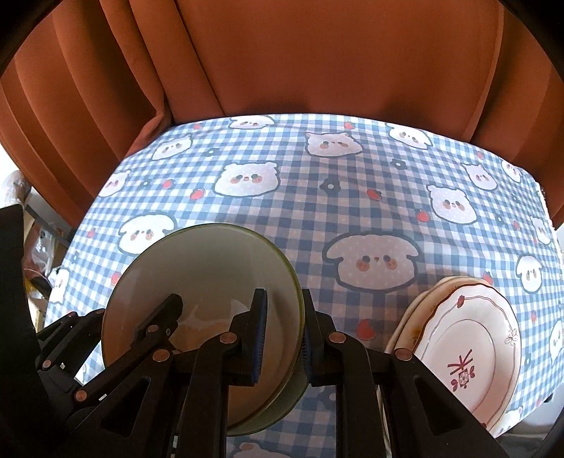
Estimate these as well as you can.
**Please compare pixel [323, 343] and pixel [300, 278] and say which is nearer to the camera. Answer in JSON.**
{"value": "pixel [323, 343]"}

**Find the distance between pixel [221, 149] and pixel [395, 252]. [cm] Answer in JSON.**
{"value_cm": 33.1}

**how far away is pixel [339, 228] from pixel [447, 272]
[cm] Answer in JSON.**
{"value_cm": 15.3}

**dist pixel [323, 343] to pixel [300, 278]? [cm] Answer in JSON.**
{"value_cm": 15.4}

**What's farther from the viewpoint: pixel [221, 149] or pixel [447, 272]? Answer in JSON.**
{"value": "pixel [221, 149]"}

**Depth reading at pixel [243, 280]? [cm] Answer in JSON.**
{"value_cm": 14.8}

